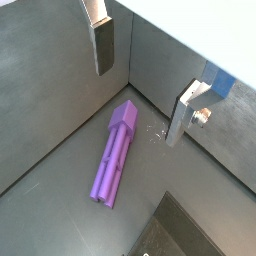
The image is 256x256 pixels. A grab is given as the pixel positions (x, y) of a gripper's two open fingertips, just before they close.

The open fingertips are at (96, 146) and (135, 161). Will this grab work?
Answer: Yes

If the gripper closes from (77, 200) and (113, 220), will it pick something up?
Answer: No

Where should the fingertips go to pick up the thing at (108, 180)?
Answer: [[100, 148], [130, 159]]

